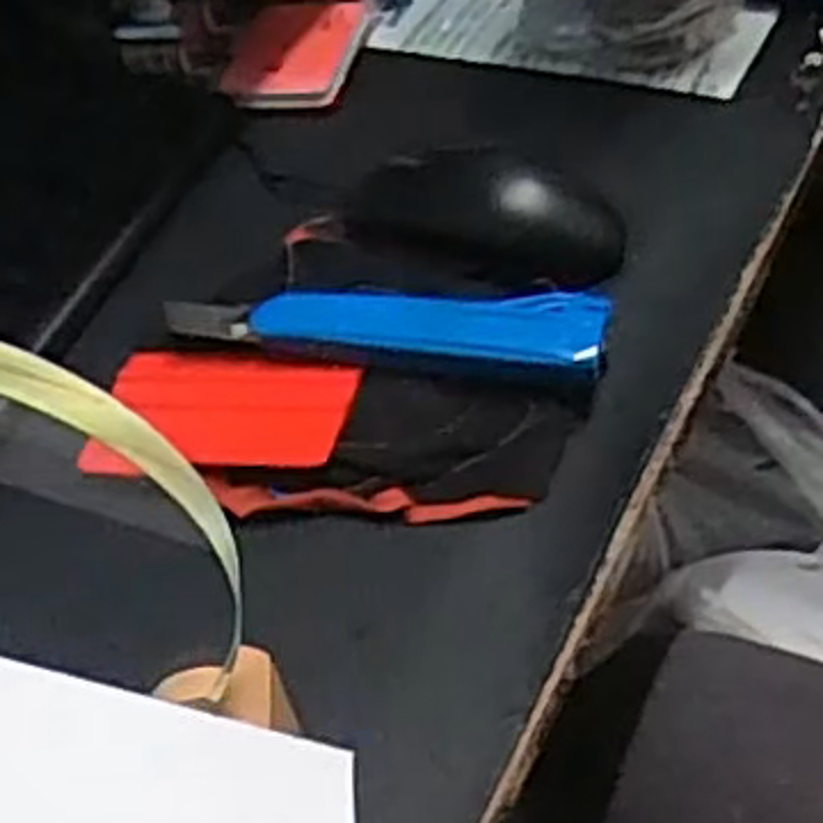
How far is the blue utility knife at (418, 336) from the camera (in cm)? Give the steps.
Edges: (168, 333), (608, 339)
True span across the view: about 16.1 cm
Span in pixels = sqrt((608 - 168)^2 + (339 - 333)^2) = 440 px
Focal length: about 1350 px
Distance from the camera = focal length * true span / span in pixels = 1350 * 16.1 / 440 = 49.4 cm
